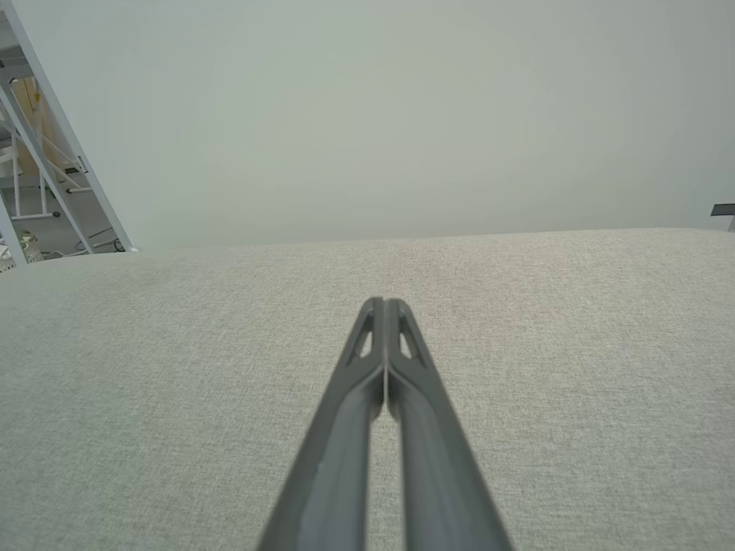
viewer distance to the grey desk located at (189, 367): 12 in
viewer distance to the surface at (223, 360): 12 in
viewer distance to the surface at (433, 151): 24 in
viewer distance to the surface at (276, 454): 9 in
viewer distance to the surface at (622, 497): 7 in
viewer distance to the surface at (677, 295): 12 in
